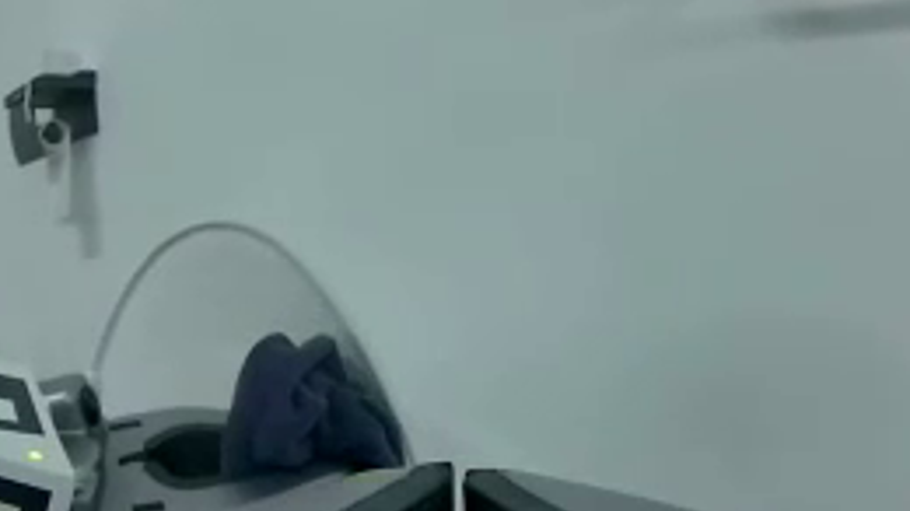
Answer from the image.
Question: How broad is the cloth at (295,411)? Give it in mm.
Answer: 63 mm

